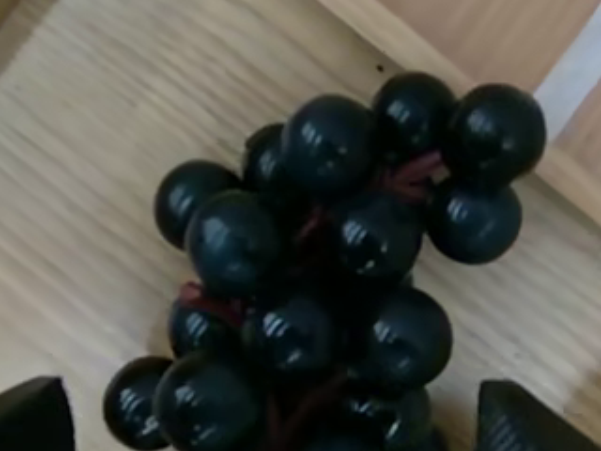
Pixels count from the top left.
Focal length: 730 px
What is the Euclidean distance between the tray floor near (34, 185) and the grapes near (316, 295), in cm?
Looks like 8.4 centimetres.

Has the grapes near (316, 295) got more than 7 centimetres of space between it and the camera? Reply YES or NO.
YES

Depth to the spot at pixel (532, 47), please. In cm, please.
Around 18.5 centimetres.

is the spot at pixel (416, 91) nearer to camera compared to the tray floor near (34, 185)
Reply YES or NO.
YES

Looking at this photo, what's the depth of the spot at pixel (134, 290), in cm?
I'd say 18.7 centimetres.

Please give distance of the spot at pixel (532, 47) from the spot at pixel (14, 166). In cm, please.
13.5 centimetres

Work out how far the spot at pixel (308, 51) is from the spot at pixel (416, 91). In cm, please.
Close to 4.0 centimetres.

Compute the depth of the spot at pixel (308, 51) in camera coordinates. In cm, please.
Approximately 17.9 centimetres.

